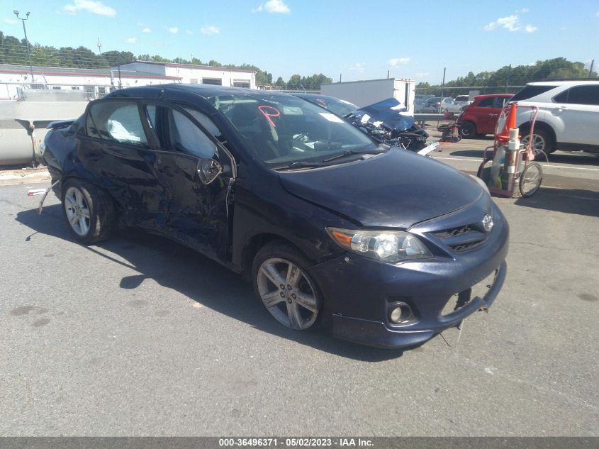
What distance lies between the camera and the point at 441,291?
2.80m

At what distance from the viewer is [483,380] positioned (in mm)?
2848

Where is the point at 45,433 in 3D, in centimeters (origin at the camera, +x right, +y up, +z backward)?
(-136, -112, -245)

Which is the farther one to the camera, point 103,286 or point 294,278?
point 103,286

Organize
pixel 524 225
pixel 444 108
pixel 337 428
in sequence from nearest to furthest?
pixel 337 428 → pixel 524 225 → pixel 444 108

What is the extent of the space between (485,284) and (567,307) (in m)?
1.08

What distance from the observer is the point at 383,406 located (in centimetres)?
264

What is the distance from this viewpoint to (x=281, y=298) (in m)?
3.37

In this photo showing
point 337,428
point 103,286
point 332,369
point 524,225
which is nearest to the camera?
point 337,428

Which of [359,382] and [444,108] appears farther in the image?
[444,108]

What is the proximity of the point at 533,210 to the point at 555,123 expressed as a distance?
5.22 meters

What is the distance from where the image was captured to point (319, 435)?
7.98 feet

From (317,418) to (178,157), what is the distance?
8.19ft

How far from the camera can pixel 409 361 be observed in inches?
121

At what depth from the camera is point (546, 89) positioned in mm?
11062

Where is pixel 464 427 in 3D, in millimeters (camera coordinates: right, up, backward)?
(896, -1099, -2473)

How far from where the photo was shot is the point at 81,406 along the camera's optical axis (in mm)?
2650

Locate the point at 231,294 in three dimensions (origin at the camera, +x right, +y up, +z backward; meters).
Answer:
(-0.60, -0.61, -4.03)

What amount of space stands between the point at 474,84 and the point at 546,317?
41176mm

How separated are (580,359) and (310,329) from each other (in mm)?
1817

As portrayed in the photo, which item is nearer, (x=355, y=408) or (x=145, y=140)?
(x=355, y=408)

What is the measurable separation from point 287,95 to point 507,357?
3.21 metres

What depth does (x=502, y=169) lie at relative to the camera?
23.7 ft
